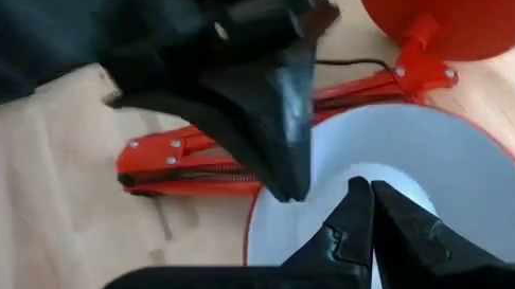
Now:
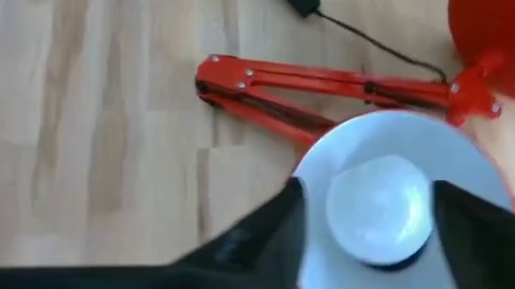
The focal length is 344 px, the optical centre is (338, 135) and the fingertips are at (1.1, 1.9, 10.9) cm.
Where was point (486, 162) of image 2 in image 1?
[472, 127]
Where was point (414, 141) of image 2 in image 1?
[382, 134]
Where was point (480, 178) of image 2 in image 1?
[467, 148]
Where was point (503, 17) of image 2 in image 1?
out of view
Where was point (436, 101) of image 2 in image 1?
[387, 92]
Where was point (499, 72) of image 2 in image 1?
[437, 38]
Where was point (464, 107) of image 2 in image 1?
[418, 86]
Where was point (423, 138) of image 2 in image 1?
[390, 127]
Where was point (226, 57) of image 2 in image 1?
[146, 138]
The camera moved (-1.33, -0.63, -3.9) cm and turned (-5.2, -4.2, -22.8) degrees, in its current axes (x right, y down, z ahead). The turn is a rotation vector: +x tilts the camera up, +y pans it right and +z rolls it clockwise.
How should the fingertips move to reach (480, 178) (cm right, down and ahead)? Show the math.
In image 1: (467, 148)
Lens distortion: small
Without the rotation = (467, 148) rotated by (5.2, 4.2, 22.8) degrees = (486, 173)
Parallax in x = 486 - 480 = 6 px, too small to triangulate
Depth by eye ≈ 18.3 cm
Right of the camera = (x - centre x) · depth / focal length = (480 - 338) · 18.3 / 344 = 7.6 cm
Down from the camera = (y - centre y) · depth / focal length = (178 - 135) · 18.3 / 344 = 2.3 cm
From the fingertips = (right, down, depth) - fingertips = (7.6, 2.3, 18.3) - (1.1, 1.9, 10.9) = (6.5, 0.4, 7.4) cm
If I closed now, would that point be between the fingertips? no
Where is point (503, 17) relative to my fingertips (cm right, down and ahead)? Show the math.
In image 1: out of view, so can't triangulate
Depth by eye ≈ 27.8 cm
Right of the camera ≈ 13.4 cm
Down from the camera ≈ -9.7 cm
From the fingertips = (right, down, depth) - fingertips = (13.4, -9.7, 27.8) - (1.1, 1.9, 10.9) = (12.3, -11.6, 16.9) cm
If I closed now, would that point be between the fingertips? no
